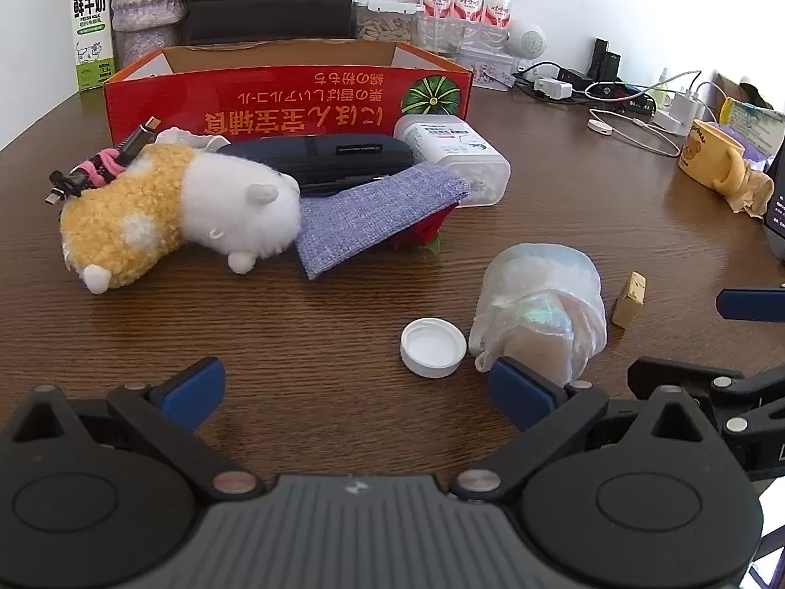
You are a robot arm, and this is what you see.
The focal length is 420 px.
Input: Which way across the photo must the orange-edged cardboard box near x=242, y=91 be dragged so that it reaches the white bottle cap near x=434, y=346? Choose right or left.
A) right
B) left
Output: A
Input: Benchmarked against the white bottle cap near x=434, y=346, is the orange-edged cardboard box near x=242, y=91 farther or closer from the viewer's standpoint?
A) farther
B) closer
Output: A
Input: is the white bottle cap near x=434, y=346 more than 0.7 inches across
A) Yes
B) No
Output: A
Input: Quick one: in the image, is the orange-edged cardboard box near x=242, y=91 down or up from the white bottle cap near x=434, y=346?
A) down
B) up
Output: B
